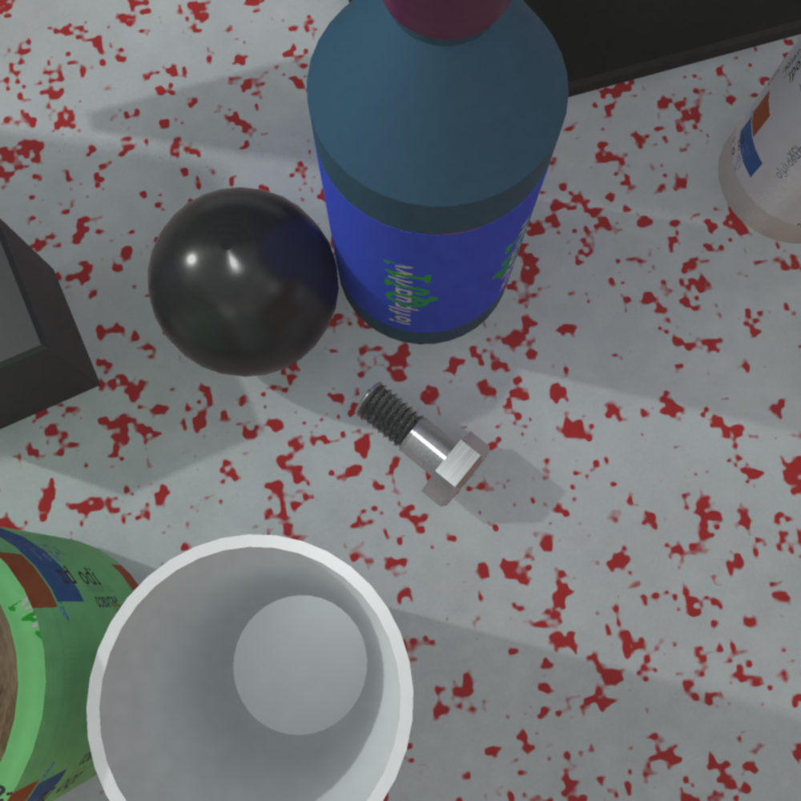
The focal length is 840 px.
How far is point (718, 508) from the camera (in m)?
0.315
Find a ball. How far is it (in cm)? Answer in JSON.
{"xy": [243, 281], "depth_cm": 26.7}
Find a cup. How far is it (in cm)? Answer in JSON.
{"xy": [251, 681], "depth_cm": 29.7}
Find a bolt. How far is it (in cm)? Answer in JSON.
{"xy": [424, 443], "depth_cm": 30.0}
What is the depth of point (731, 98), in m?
0.355
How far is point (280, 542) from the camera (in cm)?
20.5
